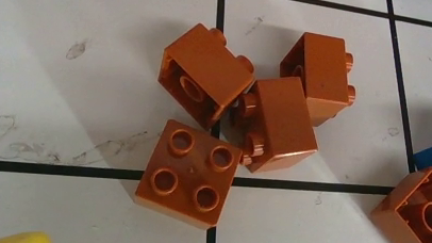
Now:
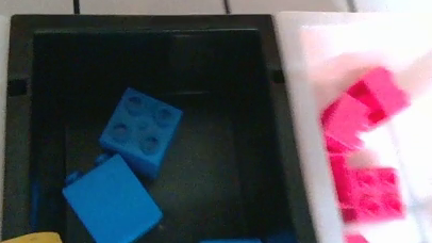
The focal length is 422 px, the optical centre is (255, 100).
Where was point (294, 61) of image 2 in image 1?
out of view
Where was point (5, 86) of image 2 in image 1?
out of view
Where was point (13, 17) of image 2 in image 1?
out of view
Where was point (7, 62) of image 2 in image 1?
out of view
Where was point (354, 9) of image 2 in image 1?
out of view
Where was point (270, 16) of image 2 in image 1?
out of view
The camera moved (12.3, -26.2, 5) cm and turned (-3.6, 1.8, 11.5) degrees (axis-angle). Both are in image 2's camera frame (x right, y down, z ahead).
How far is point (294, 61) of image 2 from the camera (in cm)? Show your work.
Same point in image 1: out of view, so can't triangulate
Depth by eye ≈ 20.5 cm
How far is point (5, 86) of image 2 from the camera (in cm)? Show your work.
Same point in image 1: out of view, so can't triangulate
Depth by eye ≈ 16.8 cm
